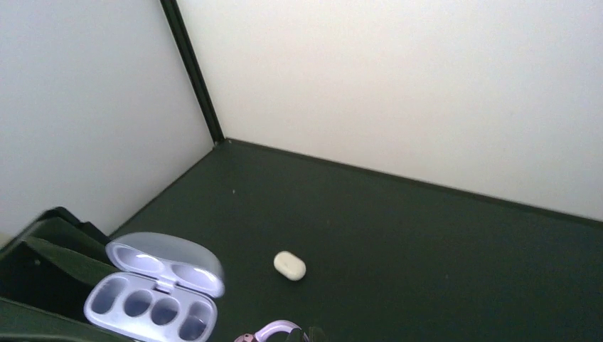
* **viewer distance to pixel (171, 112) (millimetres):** 880
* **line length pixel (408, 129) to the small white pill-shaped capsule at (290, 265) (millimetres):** 389
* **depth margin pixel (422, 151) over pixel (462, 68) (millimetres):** 150
